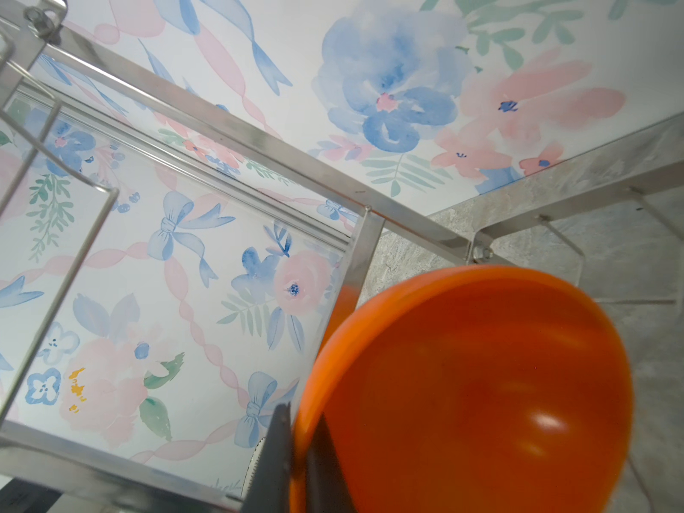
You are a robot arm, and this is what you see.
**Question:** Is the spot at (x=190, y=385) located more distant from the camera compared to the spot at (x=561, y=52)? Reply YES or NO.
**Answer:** YES.

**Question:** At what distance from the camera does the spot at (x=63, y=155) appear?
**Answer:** The camera is 50.1 centimeters from the spot at (x=63, y=155).

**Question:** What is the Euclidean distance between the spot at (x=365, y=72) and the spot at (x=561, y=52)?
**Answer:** Close to 13.6 centimeters.

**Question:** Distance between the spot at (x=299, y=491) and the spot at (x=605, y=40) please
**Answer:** I'd say 27.1 centimeters.

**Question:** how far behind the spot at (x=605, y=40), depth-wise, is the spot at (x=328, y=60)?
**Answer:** Looks like 6.9 centimeters.

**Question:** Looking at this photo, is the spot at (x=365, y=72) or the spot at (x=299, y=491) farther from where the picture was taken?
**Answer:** the spot at (x=365, y=72)

